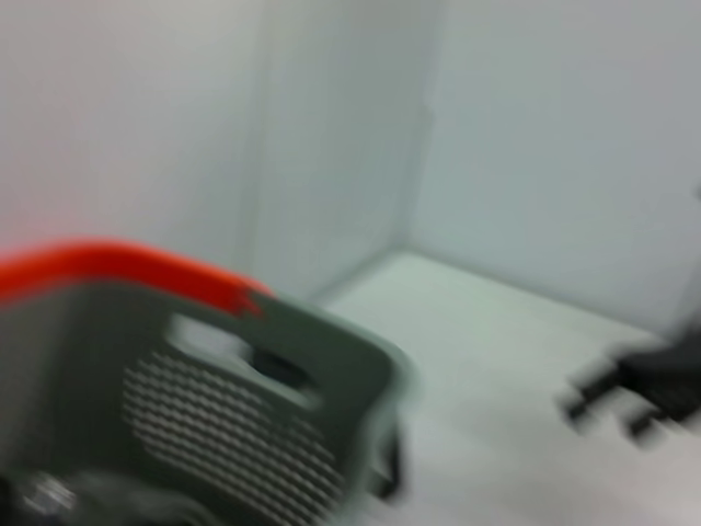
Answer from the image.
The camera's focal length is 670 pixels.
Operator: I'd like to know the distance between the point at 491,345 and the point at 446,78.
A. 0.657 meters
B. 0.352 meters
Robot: B.
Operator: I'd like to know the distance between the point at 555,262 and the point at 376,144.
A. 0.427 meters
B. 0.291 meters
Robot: B.
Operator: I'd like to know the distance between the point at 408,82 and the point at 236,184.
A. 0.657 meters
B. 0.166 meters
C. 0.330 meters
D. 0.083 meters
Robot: C.
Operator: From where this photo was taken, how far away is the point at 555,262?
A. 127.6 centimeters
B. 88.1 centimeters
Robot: B.
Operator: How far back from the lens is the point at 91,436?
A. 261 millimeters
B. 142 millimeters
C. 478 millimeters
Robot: C.
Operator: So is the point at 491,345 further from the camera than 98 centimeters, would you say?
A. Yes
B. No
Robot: B.
